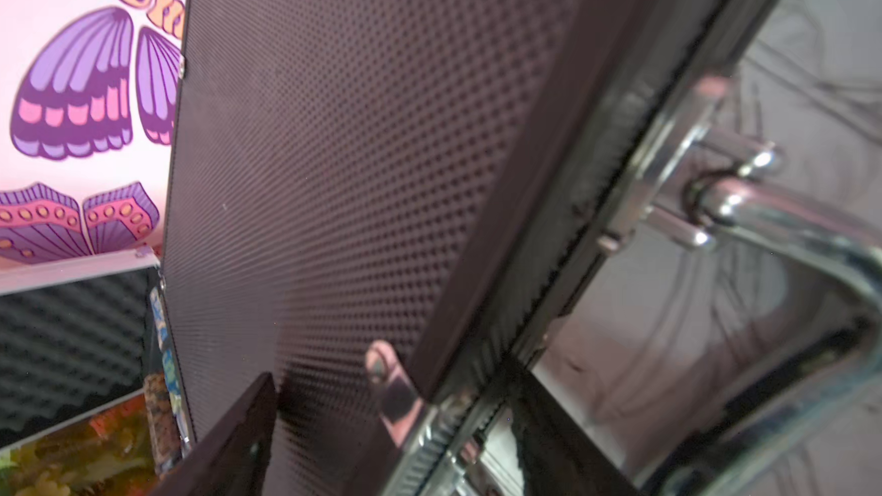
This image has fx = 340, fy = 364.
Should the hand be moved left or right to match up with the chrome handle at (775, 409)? right
